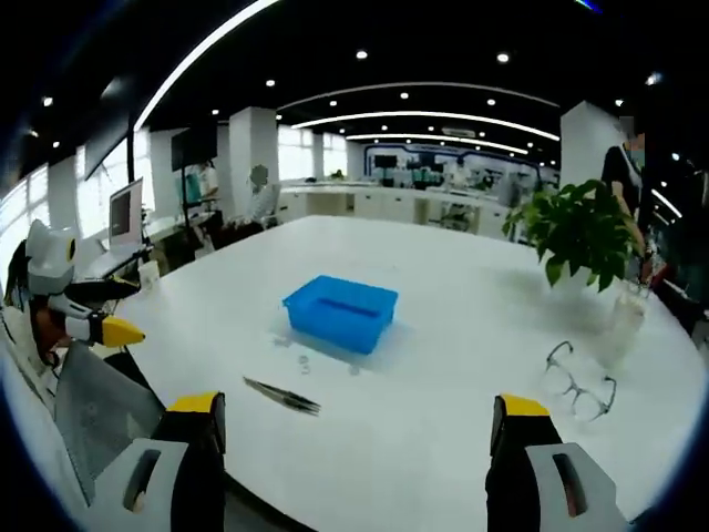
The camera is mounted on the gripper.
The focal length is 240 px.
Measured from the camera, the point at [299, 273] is 0.6 meters away.
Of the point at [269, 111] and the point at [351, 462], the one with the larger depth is the point at [269, 111].
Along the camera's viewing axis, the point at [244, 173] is 3.6 meters out.
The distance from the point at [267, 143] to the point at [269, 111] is 0.7 meters.
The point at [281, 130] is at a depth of 4.7 meters.
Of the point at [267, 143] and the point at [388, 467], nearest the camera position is the point at [388, 467].
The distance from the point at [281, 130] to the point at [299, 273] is 5.9 meters.
